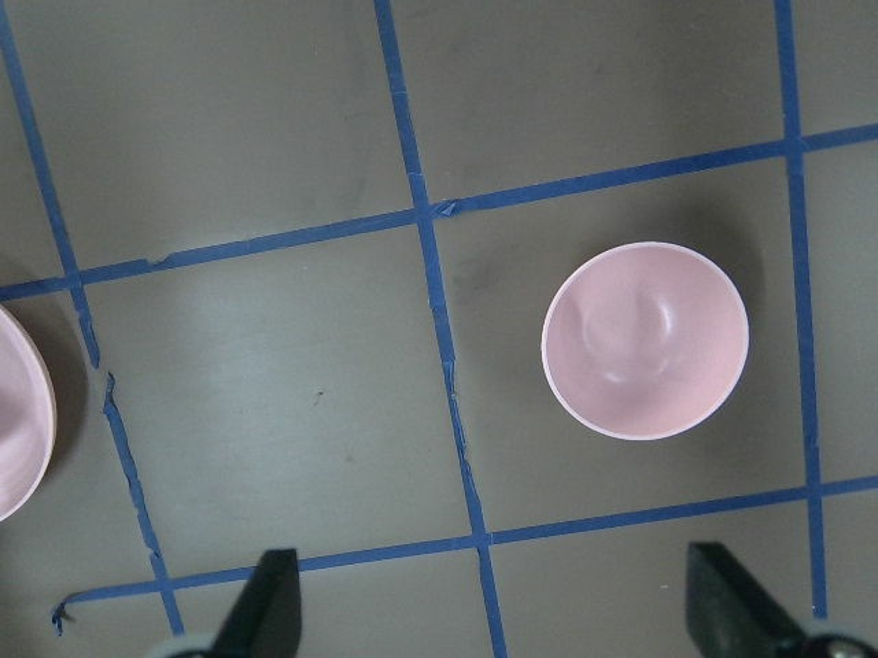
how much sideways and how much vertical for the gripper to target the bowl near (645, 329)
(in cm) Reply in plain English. In the plane normal to the approach direction, the tool must move to align with the bowl near (645, 329) by 11.9 cm to the right and 3.2 cm up.
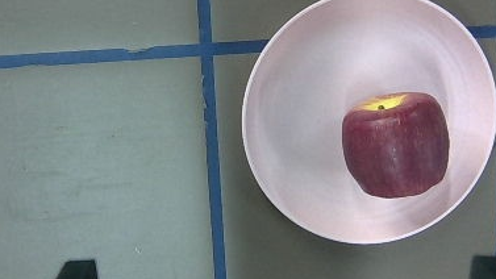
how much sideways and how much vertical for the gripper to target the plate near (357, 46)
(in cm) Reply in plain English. In the plane normal to the approach direction, the tool must move to align with the plate by 7.4 cm to the right and 3.1 cm up.
